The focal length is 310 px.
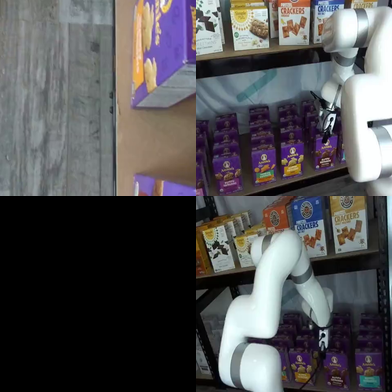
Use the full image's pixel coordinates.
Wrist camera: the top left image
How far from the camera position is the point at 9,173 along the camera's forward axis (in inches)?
17.11

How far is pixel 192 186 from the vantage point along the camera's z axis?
0.204m

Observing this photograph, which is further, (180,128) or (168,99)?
(180,128)

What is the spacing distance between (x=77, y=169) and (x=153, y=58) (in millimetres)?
231

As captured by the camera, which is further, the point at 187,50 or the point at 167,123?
the point at 167,123

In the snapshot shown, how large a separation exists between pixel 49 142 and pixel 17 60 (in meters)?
0.130

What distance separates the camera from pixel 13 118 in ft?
1.474

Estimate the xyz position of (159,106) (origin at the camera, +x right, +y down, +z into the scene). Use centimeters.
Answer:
(7.6, 1.0, 37.2)

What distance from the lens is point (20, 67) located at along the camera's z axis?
0.465 m

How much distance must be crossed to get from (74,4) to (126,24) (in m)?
0.116

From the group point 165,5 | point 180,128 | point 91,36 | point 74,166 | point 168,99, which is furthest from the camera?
point 91,36

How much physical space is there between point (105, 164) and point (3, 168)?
5.52 inches

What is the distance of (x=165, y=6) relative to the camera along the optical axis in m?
0.245

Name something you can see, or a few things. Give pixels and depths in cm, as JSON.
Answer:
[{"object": "tan board", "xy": [165, 142], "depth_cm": 38.6}]

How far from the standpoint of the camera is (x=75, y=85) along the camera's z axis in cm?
46.6

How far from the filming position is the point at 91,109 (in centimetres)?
46.1

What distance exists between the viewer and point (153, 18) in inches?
10.99

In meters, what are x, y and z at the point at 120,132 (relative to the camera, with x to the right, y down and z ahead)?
(0.028, 0.044, 0.389)
